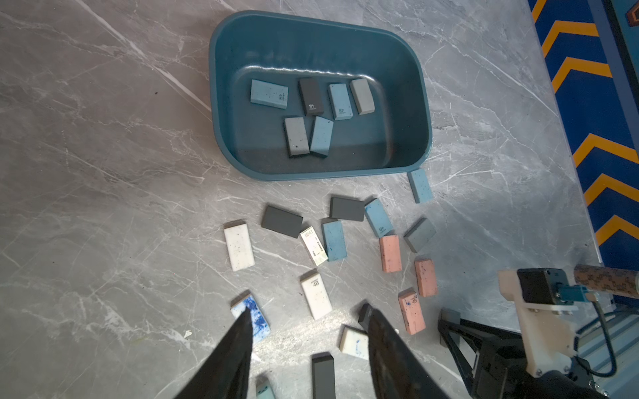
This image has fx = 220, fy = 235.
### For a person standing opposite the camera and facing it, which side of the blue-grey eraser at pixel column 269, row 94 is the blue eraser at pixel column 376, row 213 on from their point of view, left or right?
left

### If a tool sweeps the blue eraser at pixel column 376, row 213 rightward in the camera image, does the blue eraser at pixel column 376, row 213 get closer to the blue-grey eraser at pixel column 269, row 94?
no

